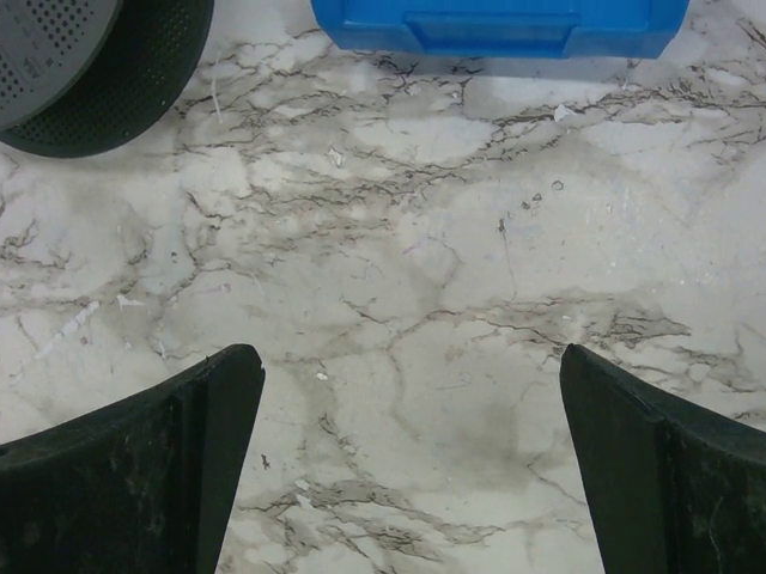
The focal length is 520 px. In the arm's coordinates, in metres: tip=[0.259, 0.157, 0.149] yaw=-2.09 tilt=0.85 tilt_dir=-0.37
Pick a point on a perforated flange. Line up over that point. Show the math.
Perforated flange: pixel (6, 50)
Spot straight below the gripper: (459, 315)
Gap right in the picture ≈ -0.206 m
Gap up in the picture ≈ 0.130 m
Picture right, in the arm's axes = (cos(yaw), sin(yaw)) = (cos(-2.09), sin(-2.09)) = (-0.496, -0.868)
Picture up, in the arm's axes = (-sin(yaw), cos(yaw)) = (0.868, -0.496)
Move = gap right × picture right + gap up × picture up = -0.206 × (-0.496, -0.868) + 0.130 × (0.868, -0.496) = (0.215, 0.114) m
New position = tip + move = (0.259, 0.157) + (0.215, 0.114) = (0.474, 0.271) m
Distance to move = √(0.215² + 0.114²) = 0.243 m
Lined up before moving (within 0.02 m)? 0.243 ≥ 0.02, so no
